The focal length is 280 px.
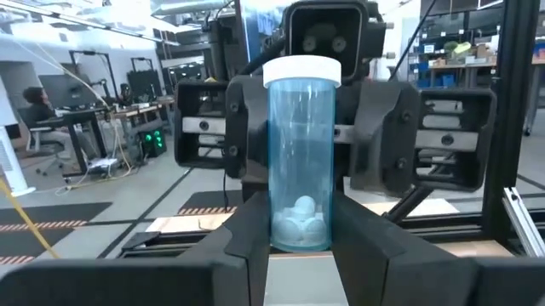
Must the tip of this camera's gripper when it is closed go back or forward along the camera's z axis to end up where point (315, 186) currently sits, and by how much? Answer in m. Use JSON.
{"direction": "back", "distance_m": 0.018}

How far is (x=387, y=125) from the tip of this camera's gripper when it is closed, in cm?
6.5

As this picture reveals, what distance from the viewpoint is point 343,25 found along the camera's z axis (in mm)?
167

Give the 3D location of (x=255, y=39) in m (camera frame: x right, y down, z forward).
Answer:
(-0.068, -0.404, 0.955)

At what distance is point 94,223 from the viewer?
8.658 ft

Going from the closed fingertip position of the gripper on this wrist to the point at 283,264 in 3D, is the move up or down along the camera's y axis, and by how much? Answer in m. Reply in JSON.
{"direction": "down", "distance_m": 0.167}

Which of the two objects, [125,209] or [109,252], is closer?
[109,252]

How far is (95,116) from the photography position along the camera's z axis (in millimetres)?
3869

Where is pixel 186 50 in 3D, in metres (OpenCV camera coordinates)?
(-1.697, -2.035, 5.312)

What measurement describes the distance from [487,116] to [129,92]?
17.349 ft

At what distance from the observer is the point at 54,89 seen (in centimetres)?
348.7

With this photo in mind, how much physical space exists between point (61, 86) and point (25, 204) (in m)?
1.539

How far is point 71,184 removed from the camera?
378.7 cm

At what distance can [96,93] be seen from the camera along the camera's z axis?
3962mm

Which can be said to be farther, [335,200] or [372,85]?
[372,85]

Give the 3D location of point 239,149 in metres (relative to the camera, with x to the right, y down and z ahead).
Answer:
(-0.020, -0.004, 0.156)

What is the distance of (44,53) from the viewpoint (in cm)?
465.9

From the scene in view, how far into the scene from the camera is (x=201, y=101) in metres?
0.180

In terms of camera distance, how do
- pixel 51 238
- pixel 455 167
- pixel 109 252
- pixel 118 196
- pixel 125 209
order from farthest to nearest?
pixel 118 196 > pixel 125 209 > pixel 51 238 > pixel 109 252 > pixel 455 167

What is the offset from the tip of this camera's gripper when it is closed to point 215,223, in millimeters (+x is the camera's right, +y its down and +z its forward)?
(-152, 145, 558)

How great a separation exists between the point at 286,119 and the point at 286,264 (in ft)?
1.394

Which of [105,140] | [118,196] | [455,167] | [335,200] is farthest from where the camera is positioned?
[105,140]

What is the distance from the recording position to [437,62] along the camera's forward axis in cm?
527.3

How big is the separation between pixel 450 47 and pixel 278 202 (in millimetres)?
6252

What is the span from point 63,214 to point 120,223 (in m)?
0.824

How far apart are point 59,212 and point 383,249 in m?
3.809

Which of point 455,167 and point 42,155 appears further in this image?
point 42,155
